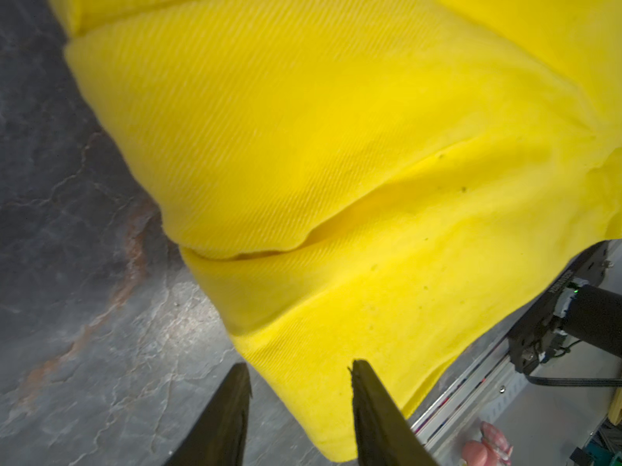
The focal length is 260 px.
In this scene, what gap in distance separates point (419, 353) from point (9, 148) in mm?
240

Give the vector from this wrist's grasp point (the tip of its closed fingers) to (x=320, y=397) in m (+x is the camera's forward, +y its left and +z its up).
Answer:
(0.051, -0.011, -0.036)

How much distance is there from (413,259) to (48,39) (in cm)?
18.5

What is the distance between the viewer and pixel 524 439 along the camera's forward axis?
1.385 feet

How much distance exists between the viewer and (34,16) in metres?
0.084

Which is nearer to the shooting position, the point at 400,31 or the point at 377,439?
the point at 377,439

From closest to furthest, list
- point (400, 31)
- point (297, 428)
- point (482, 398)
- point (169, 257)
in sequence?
1. point (400, 31)
2. point (169, 257)
3. point (297, 428)
4. point (482, 398)

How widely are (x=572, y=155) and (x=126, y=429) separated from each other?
1.142 ft

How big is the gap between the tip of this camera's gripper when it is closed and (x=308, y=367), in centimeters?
4.6

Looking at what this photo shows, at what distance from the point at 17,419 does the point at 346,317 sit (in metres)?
0.158

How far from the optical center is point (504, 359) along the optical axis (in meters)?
0.327

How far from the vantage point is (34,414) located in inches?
4.37

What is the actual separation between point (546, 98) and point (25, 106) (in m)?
0.254

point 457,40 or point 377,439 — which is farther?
point 457,40

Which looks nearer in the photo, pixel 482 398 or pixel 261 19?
pixel 261 19

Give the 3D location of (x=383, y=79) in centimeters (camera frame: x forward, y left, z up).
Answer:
(9.5, -2.6, 5.1)

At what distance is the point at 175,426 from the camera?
5.70 inches

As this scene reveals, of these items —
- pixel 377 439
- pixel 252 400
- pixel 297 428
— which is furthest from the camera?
pixel 297 428

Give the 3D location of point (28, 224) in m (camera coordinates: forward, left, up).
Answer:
(0.095, 0.110, 0.003)

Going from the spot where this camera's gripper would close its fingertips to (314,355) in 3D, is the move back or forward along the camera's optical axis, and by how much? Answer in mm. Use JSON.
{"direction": "forward", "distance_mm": 44}

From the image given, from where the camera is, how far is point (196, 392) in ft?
0.480

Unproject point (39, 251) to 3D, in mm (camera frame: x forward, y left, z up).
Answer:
(99, 110, -7)

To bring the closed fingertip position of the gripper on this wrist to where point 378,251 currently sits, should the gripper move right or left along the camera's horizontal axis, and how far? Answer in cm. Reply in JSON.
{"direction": "right", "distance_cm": 3.7}

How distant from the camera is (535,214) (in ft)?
0.691

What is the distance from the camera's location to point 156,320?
0.416 feet

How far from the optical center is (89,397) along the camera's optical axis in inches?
4.73

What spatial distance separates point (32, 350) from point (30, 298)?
0.074 ft
